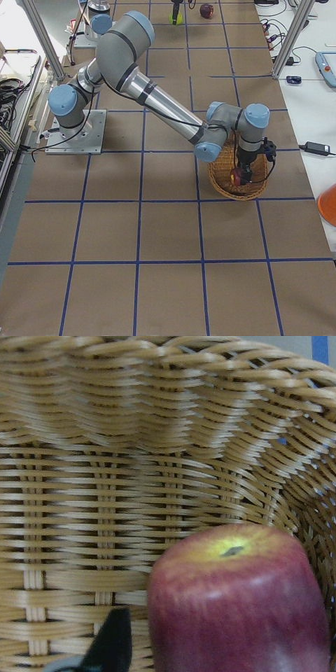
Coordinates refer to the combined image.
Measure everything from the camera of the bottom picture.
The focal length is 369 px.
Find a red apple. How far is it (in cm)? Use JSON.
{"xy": [234, 596], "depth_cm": 14.0}
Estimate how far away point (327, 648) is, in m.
0.166
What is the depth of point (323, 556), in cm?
21.4
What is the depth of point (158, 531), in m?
0.189
